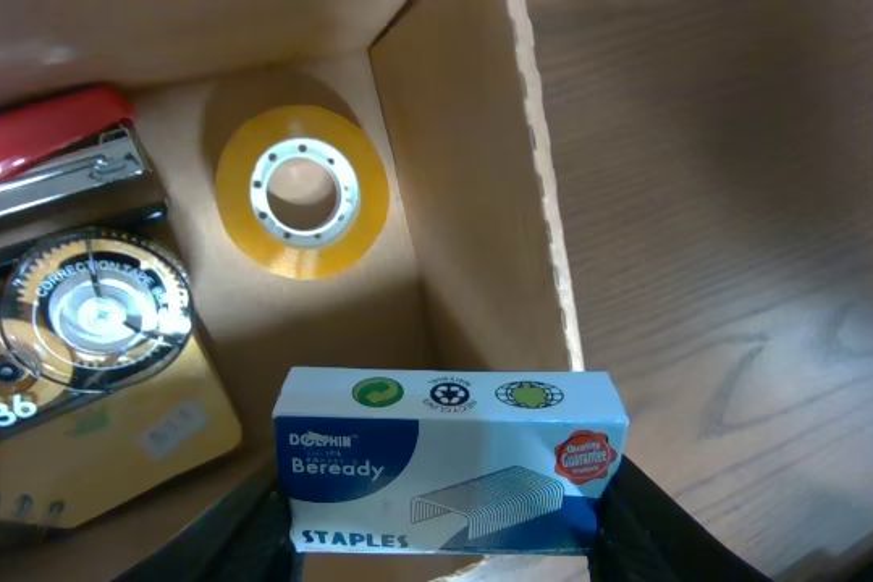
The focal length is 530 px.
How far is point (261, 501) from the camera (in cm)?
7.2
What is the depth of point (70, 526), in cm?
16.6
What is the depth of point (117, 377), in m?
0.153
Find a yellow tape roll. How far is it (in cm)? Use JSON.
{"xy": [296, 131], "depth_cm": 16.5}
